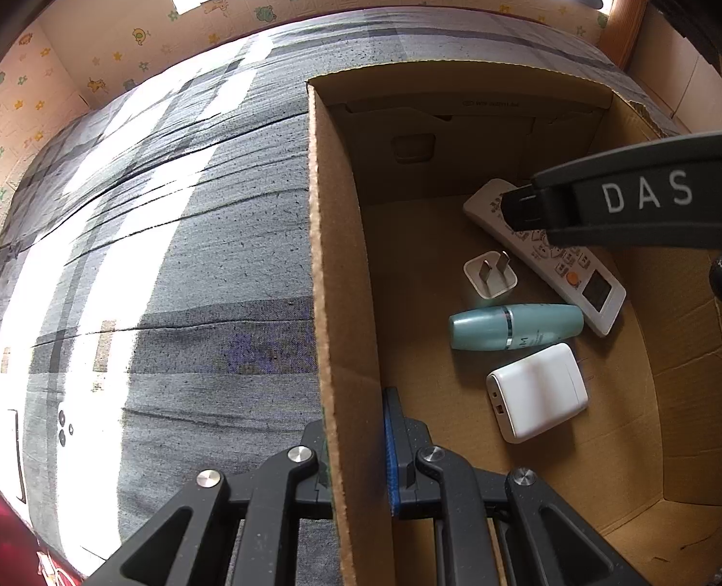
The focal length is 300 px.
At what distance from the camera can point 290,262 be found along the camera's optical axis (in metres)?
0.21

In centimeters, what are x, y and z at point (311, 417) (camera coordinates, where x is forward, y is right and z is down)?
(16.2, -2.9, 7.2)

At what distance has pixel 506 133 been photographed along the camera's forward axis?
6.67 inches

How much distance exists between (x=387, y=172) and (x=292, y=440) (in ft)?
0.61

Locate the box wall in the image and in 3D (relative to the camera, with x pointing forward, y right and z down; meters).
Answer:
[338,285], at (0.086, -0.007, -0.002)

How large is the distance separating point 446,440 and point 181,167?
1.328ft

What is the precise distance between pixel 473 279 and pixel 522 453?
0.11 meters

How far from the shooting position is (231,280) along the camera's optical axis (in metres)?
0.21

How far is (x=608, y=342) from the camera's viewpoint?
0.505ft

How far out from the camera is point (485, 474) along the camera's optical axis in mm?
69

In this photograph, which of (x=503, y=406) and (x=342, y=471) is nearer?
(x=342, y=471)

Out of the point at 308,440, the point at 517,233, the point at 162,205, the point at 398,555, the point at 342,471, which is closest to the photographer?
the point at 342,471

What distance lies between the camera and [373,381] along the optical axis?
0.09 metres

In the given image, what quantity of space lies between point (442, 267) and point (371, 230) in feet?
0.19

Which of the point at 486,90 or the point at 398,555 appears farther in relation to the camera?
the point at 486,90

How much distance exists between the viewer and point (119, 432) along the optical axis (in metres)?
0.17

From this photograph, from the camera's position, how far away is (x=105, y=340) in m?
0.21

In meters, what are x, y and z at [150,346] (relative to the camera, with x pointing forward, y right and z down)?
(0.201, -0.175, 0.040)
